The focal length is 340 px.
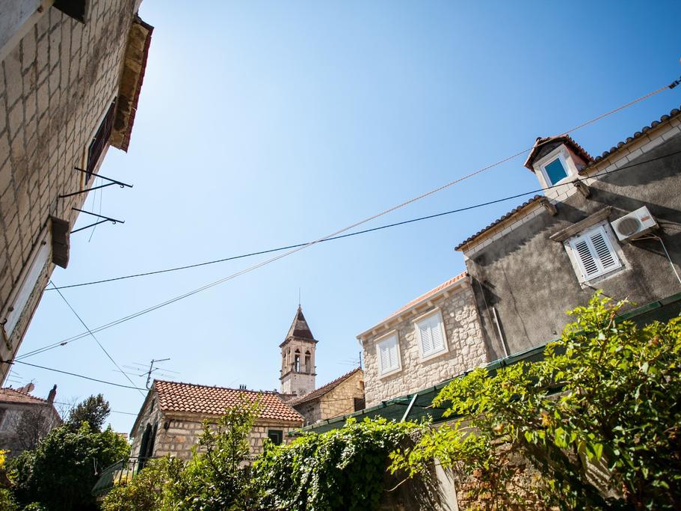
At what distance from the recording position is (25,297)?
517cm

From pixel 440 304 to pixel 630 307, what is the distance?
18.3 feet

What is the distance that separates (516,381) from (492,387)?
23cm

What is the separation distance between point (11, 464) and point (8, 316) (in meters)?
20.3

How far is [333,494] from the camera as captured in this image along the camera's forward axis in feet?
15.6

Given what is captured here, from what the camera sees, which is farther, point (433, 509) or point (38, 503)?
point (38, 503)

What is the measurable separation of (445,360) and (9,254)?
435 inches

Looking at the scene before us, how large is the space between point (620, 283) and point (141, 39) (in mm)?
11863

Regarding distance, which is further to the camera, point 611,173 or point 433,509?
point 611,173

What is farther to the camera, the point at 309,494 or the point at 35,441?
the point at 35,441

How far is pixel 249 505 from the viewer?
5334 mm

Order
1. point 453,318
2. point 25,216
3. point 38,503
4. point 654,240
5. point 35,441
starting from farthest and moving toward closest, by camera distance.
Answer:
point 35,441 → point 38,503 → point 453,318 → point 654,240 → point 25,216

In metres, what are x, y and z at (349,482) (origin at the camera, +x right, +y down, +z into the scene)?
(0.14, 3.21, 4.84)

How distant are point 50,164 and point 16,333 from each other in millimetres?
2936

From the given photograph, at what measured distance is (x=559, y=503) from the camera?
276 cm

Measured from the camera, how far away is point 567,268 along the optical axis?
9504 millimetres

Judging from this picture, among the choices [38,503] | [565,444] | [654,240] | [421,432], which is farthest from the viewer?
[38,503]

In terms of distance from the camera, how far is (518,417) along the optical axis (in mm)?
2777

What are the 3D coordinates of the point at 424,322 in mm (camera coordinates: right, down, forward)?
(3196, 2492, 12675)

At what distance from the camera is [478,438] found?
131 inches

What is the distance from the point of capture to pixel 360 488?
15.5 feet

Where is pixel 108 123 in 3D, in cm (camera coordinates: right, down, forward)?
(-470, -270, 719)

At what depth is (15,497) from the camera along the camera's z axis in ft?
52.7
